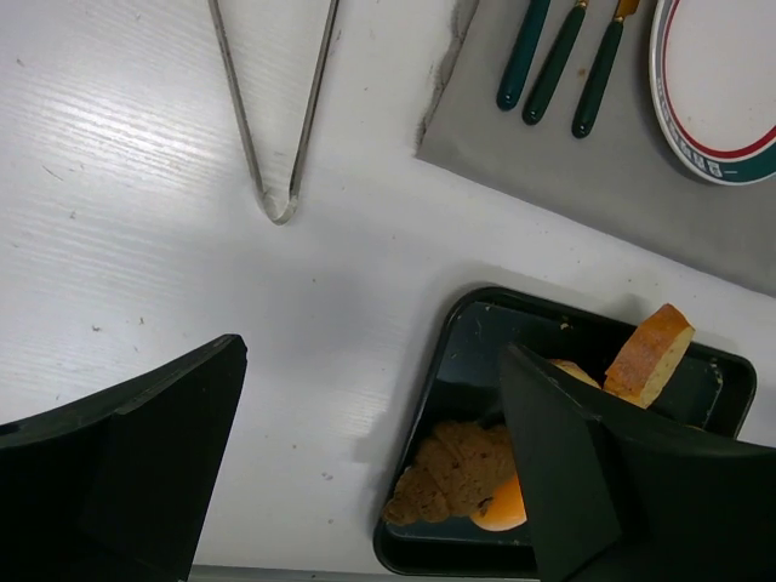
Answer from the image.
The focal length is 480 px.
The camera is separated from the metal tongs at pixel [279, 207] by 30 centimeters.
